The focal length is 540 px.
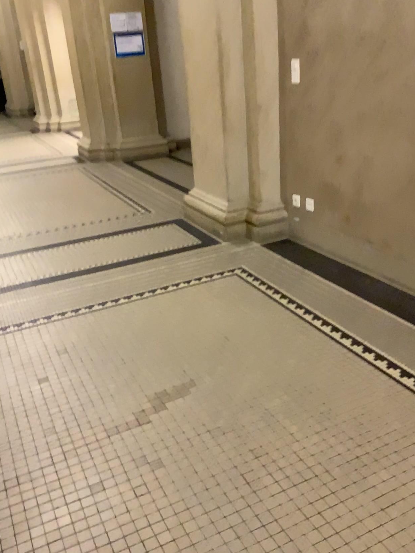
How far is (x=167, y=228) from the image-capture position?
4.36 metres

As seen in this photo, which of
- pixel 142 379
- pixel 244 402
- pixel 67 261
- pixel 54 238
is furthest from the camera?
pixel 54 238

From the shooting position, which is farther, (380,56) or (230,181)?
(230,181)

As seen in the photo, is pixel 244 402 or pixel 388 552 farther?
pixel 244 402

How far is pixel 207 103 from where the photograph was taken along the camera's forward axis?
4.10 metres

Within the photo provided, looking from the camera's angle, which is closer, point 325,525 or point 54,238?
point 325,525

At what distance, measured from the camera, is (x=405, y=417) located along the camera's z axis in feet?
6.69

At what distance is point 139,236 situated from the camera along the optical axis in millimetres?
4292

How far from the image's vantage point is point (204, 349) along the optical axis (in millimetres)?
2626

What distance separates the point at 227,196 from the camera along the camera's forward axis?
4.07 m

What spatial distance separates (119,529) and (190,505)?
0.23 m

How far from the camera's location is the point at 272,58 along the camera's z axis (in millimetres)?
3649

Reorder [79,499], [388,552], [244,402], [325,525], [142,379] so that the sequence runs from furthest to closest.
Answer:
[142,379]
[244,402]
[79,499]
[325,525]
[388,552]

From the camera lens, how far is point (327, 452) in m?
1.90

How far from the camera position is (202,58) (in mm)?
4023

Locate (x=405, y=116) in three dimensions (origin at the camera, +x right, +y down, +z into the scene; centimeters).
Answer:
(103, -83, 278)

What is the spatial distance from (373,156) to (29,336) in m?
2.17

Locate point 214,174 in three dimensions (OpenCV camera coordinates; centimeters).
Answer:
(6, -79, 416)

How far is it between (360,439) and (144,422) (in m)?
0.84

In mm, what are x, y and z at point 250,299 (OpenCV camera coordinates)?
(249, 133, 3118)

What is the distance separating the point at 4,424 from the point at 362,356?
1.58m

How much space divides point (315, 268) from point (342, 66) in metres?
1.23

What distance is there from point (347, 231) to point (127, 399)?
1.88m
